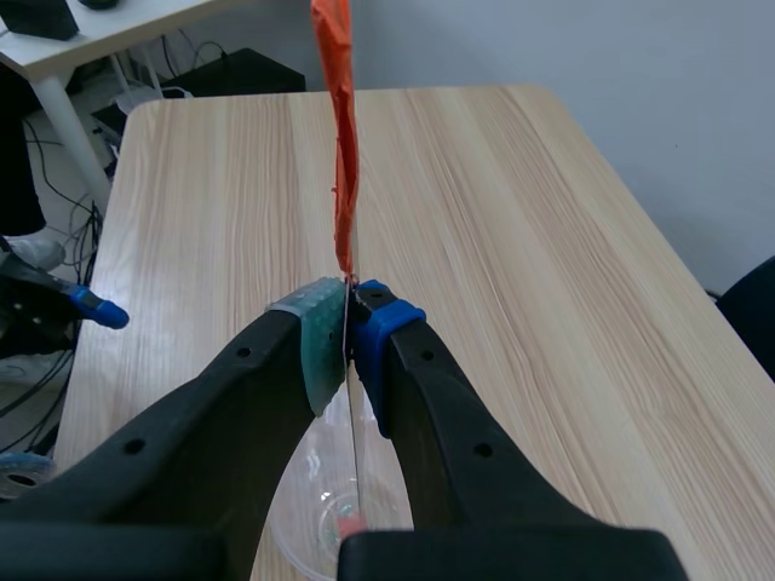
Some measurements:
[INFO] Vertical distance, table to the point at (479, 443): 0.300 m
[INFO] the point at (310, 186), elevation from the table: 0.000 m
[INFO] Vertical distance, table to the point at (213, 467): 0.290 m
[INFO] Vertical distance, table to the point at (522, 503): 0.306 m
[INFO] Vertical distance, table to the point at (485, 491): 0.305 m
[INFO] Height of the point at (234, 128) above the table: 0.000 m
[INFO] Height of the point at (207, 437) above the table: 0.296 m
